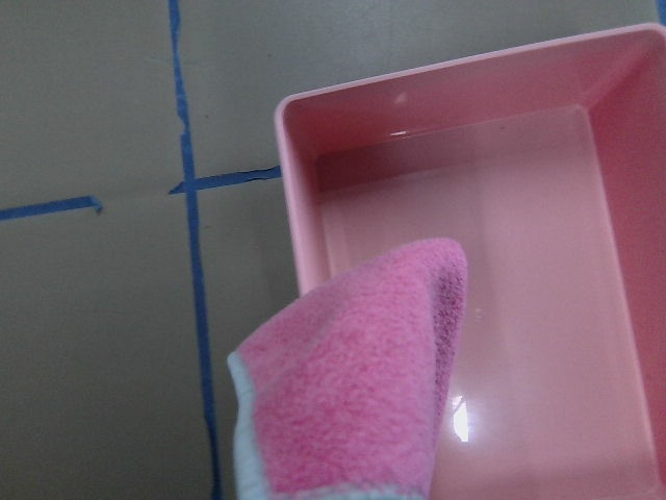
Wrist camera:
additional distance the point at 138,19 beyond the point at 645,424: 6.0 centimeters
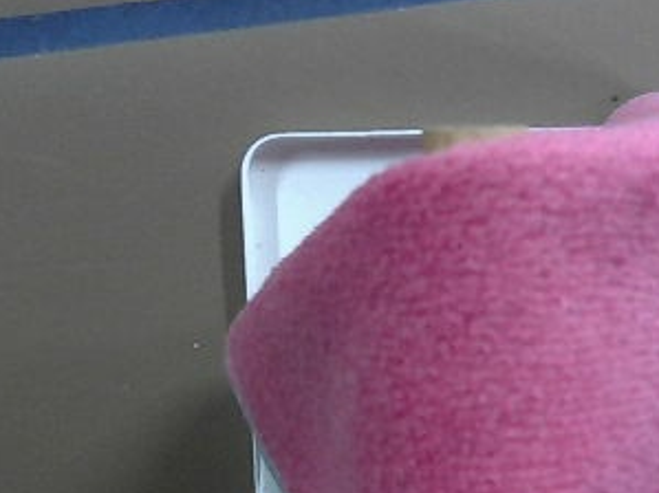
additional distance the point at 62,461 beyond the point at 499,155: 13.2 centimeters
